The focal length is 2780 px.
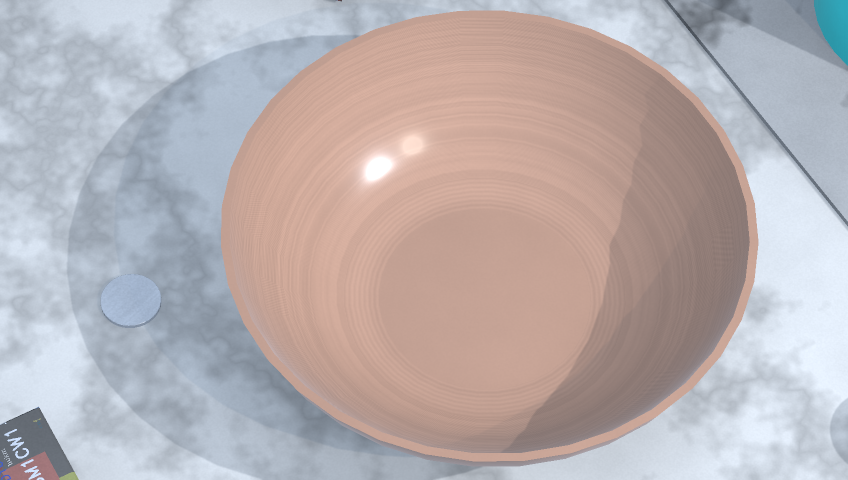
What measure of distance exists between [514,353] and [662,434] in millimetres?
59

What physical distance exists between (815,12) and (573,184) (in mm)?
127

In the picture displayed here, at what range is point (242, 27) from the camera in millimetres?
1053

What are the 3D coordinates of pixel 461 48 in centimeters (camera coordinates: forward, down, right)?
(100.1, -6.9, 1.3)

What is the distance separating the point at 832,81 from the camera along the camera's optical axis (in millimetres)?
1041

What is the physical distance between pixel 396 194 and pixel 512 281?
0.178ft

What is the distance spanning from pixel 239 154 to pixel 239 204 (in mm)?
18

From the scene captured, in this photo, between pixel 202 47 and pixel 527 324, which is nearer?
pixel 527 324

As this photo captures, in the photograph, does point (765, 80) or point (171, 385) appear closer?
point (171, 385)

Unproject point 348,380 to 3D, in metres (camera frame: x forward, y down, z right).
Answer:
(0.955, 0.048, -0.026)

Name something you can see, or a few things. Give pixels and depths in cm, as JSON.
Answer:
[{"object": "bowl", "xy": [489, 237], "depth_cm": 99.9}]

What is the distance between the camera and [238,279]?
935 millimetres

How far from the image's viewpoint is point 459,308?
98.3 cm

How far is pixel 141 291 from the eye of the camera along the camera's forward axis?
0.987m

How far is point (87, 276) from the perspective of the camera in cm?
99.2

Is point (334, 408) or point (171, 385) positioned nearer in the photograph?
point (334, 408)

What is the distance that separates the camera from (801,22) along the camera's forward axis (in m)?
1.056

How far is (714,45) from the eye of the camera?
3.443 feet
